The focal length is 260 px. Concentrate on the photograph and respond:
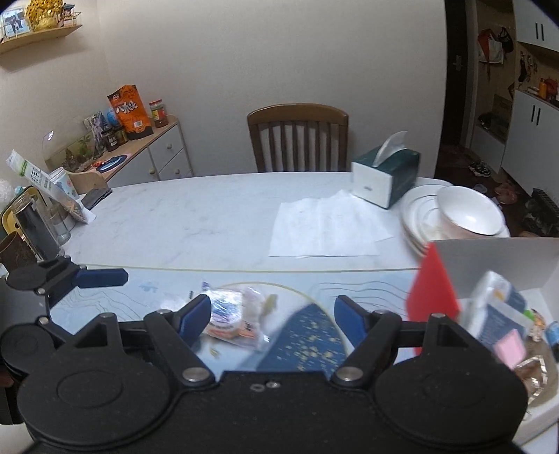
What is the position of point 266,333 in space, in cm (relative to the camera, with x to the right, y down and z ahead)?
(-0.8, 11.3, 29.7)

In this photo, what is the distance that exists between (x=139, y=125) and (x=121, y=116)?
114 mm

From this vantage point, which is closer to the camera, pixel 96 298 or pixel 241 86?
pixel 96 298

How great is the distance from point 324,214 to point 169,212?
32.0cm

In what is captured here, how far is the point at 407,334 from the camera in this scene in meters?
0.080

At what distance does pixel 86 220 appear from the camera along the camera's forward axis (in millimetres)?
552

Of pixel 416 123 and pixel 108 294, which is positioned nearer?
pixel 108 294

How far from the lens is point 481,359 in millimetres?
49

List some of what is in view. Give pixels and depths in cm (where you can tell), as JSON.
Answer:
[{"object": "bowl", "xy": [464, 213], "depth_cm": 31.3}, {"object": "wooden chair", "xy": [297, 136], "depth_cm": 112.9}, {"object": "green-and-white tissue box", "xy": [384, 178], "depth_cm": 41.3}, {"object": "glass", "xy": [35, 223]}, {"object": "marble table", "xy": [174, 217], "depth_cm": 51.1}]

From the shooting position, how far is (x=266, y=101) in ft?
3.425

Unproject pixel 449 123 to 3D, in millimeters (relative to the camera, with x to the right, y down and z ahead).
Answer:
(1974, -1291, 2212)

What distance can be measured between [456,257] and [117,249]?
0.560 metres

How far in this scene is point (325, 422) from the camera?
41mm

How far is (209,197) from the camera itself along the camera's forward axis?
550 millimetres

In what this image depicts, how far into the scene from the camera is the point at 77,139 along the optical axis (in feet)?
2.554

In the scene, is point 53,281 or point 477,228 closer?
point 53,281

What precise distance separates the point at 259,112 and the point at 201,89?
11.88 inches

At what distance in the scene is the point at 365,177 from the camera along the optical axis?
1.461ft
